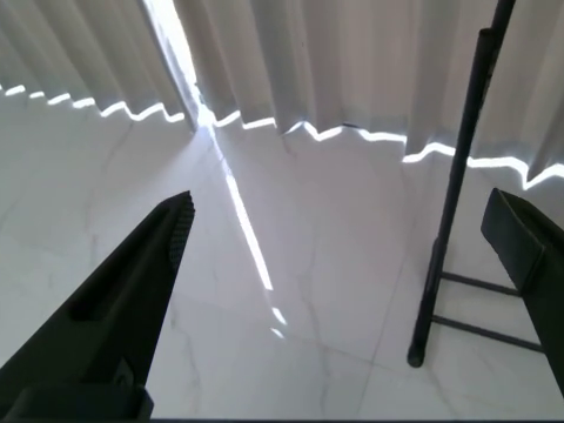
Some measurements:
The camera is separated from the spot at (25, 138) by 187 centimeters.
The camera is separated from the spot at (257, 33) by 128 centimeters.
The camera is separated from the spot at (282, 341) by 103 centimeters.
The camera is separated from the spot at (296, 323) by 106 centimeters.
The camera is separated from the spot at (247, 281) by 117 centimeters.
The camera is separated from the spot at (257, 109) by 158 centimeters.
